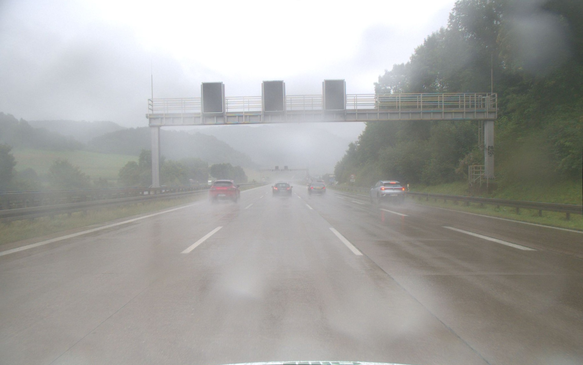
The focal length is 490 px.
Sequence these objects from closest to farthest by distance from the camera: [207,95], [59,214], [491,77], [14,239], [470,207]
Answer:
[14,239]
[59,214]
[470,207]
[207,95]
[491,77]

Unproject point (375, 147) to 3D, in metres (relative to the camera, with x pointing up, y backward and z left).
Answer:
(2.11, -33.66, -5.46)

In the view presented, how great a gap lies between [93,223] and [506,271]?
14.1 meters

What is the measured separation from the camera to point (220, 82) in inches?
1308

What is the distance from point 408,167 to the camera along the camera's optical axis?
176ft

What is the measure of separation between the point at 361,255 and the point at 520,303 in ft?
15.4

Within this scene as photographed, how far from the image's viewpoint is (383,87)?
109ft

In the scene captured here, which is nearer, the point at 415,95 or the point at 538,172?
the point at 538,172

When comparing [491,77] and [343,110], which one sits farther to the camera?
[491,77]

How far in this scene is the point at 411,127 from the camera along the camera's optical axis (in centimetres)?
7240

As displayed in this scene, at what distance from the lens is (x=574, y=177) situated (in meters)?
25.9

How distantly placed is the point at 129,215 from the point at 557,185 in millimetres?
22602

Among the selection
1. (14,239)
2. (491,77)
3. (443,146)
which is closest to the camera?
(14,239)

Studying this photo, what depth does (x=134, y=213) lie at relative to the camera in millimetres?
22623

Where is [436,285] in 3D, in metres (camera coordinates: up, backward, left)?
(-1.54, -7.48, -2.14)

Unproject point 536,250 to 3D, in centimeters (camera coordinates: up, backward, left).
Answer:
(-156, -1140, -558)

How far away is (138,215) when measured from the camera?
22.7m

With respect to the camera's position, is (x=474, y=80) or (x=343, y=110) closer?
(x=343, y=110)

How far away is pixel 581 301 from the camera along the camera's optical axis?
632 centimetres

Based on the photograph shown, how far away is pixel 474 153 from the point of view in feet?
129

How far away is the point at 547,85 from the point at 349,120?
1331 cm

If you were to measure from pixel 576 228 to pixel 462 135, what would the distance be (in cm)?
2767

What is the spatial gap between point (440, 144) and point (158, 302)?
44.3m
